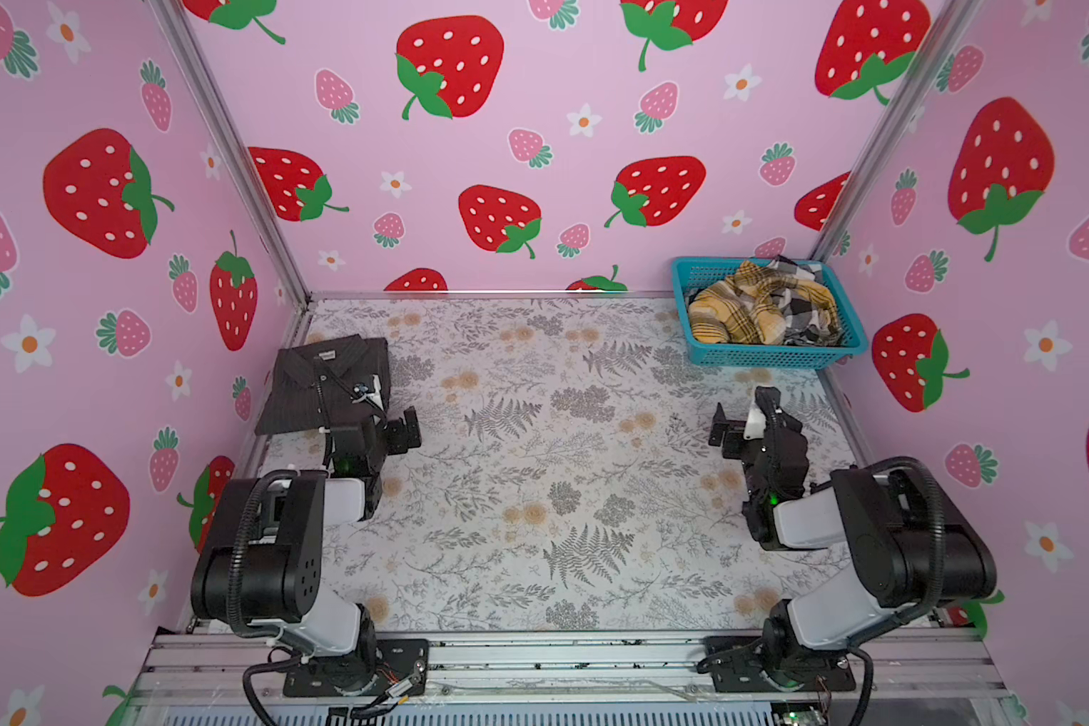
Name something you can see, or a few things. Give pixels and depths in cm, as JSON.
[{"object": "grey white plaid shirt", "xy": [805, 323], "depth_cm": 101.5}, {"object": "yellow plaid shirt", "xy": [739, 309], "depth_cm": 105.6}, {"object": "teal plastic basket", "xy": [708, 355], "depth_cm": 105.5}, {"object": "aluminium base rail", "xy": [929, 683], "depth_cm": 73.8}]
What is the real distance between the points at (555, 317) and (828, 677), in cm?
79.2
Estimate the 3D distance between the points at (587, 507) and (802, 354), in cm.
53.3
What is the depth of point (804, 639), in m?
0.634
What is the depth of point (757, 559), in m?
0.857
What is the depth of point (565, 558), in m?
0.856
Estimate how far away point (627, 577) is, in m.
0.840
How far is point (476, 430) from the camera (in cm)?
101.0
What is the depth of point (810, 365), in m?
1.074
